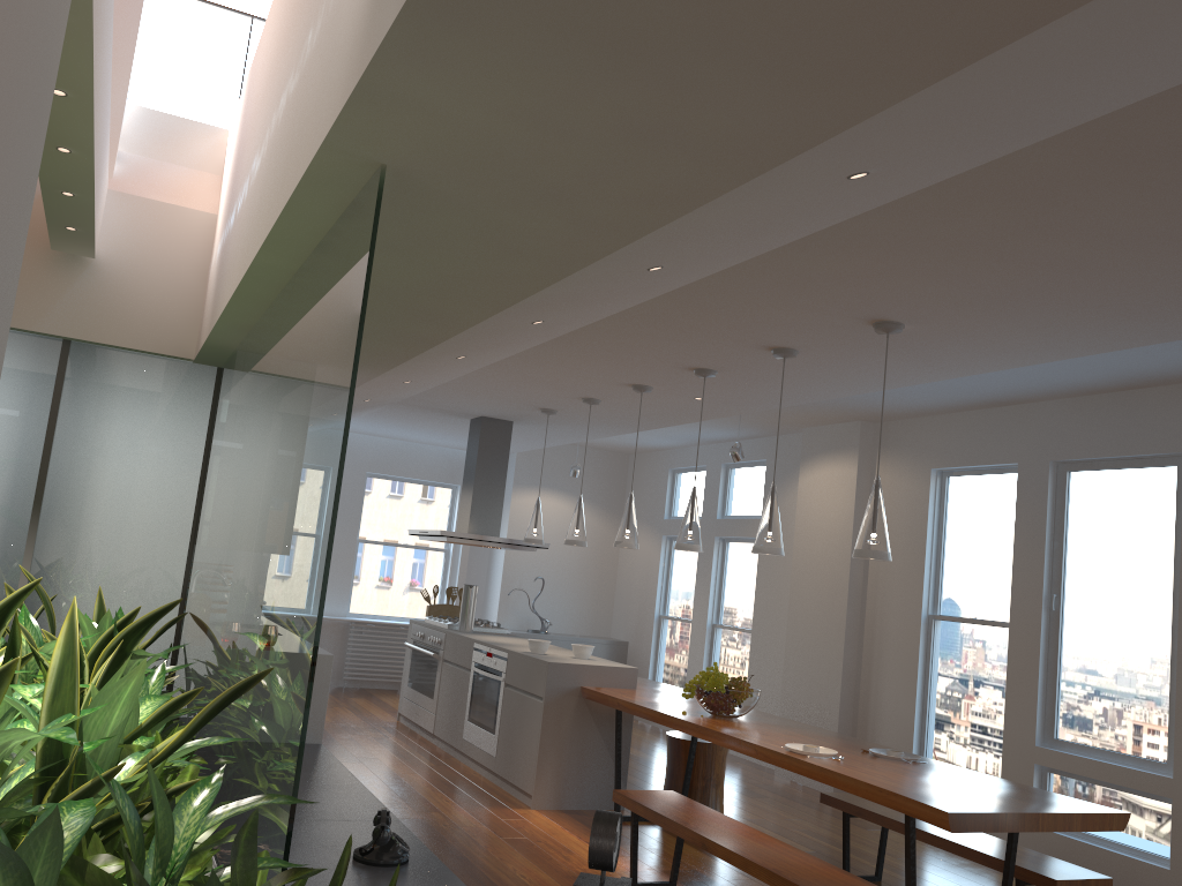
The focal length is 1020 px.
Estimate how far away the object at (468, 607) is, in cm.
775.5
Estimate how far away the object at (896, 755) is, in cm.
449.8
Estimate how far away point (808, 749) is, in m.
4.354
